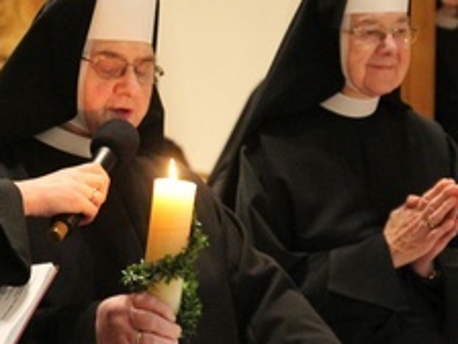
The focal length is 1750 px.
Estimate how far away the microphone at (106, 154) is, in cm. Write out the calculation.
Opposite edges: (135, 127), (49, 230)
Actual size across the line of sight ≈ 25.2 cm
Size in the image = sqrt((135 - 49)^2 + (230 - 127)^2) = 134 px
Depth = focal length * actual size / size in the image = 1750 * 25.2 / 134 = 329.1 cm
